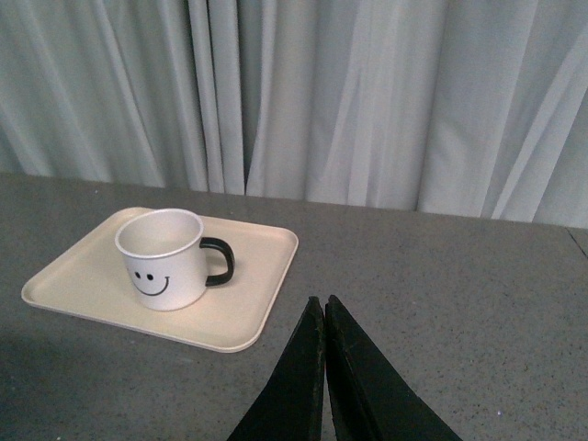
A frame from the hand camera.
A string stretched from the mug at (162,243) to the handle at (207,243) would measure 7.6 centimetres.
A gripper closing on the mug needs an opening of about 10.1 centimetres.
